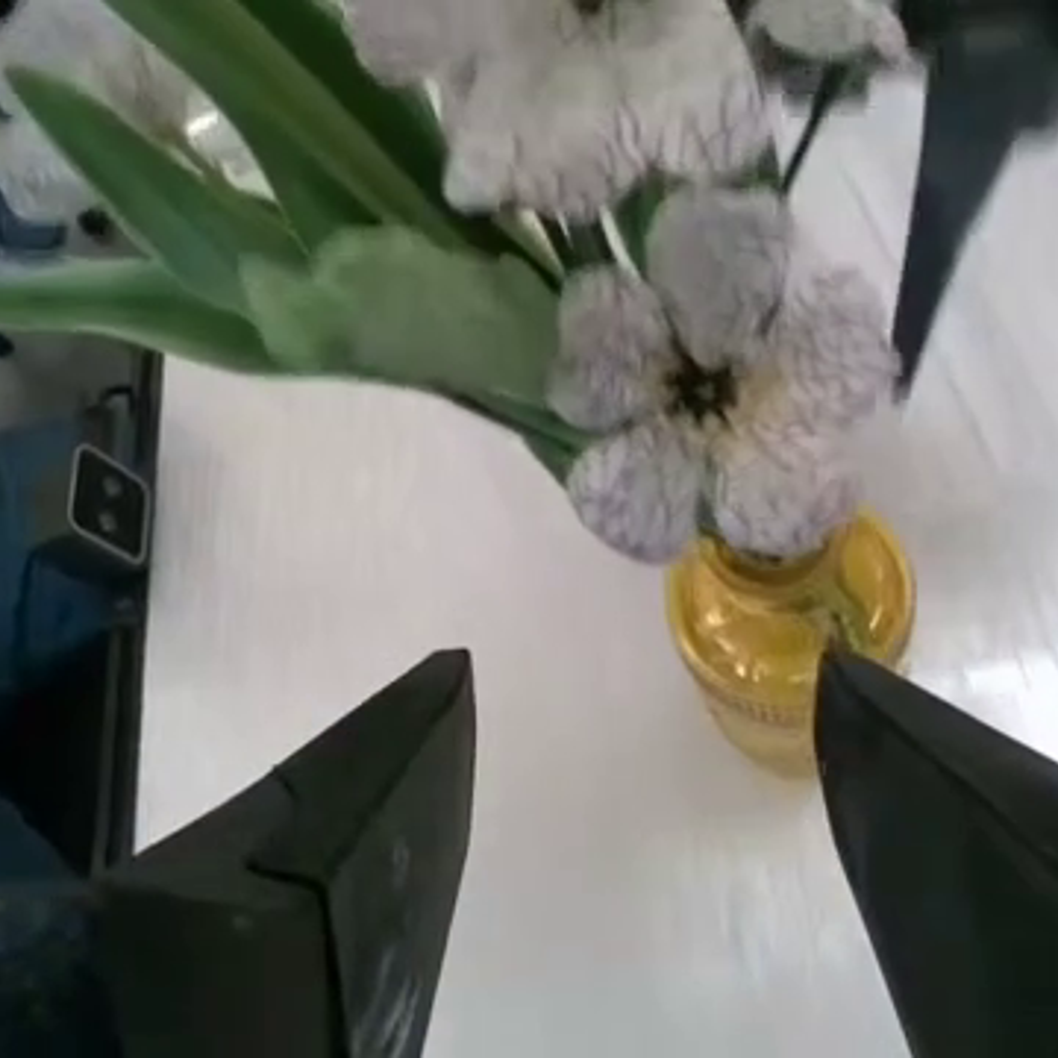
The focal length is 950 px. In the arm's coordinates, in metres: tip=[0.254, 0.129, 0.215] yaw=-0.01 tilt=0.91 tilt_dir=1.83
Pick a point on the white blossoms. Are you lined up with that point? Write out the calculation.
White blossoms: at (709, 365)
Going straight down, the gripper lands at: (826, 918)
Gap right in the picture ~ 0.014 m (as if seen from straight overhead; perspective puts the point's pixel left of the landing spot)
Gap up in the picture ~ 0.022 m
Picture right, in the arm's axes = (cos(yaw), sin(yaw)) = (cos(-0.01), sin(-0.01)) = (1.000, -0.010)
Picture up, in the arm's axes = (-sin(yaw), cos(yaw)) = (0.010, 1.000)
Move = gap right * picture right + gap up * picture up = 0.014 * (1.000, -0.010) + 0.022 * (0.010, 1.000) = (0.014, 0.022) m
Target = tip + move = (0.254, 0.129) + (0.014, 0.022) = (0.268, 0.151) m
Distance to move = sqrt(0.014**2 + 0.022**2) = 0.026 m
Lined up (within 0.02 m)? 0.026 >= 0.02, so no
